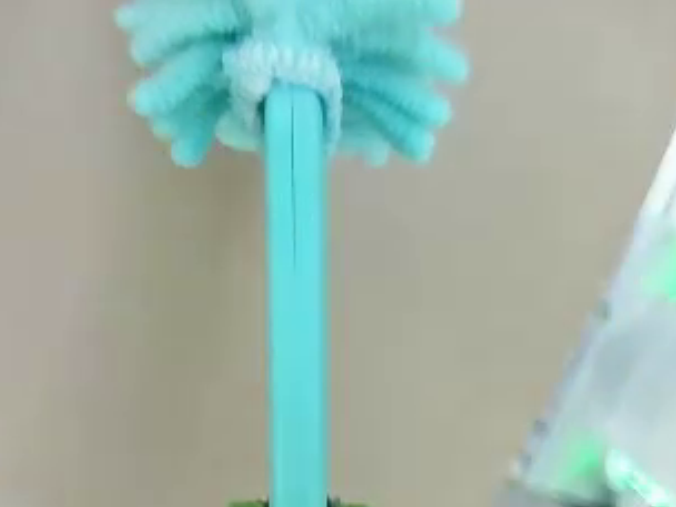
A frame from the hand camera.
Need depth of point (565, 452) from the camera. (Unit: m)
Point (565, 452) lies at roughly 0.618 m from the camera.
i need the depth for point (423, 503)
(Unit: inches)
From the viewpoint of this photo, point (423, 503) is 18.2 in away.
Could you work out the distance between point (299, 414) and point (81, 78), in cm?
Point (299, 414) and point (81, 78) sit about 29.6 cm from each other.
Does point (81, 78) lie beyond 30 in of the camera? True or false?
false
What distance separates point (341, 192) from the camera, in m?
Point (341, 192) is at a depth of 0.407 m.
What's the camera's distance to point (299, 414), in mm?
The distance between the lens and point (299, 414) is 123 mm.
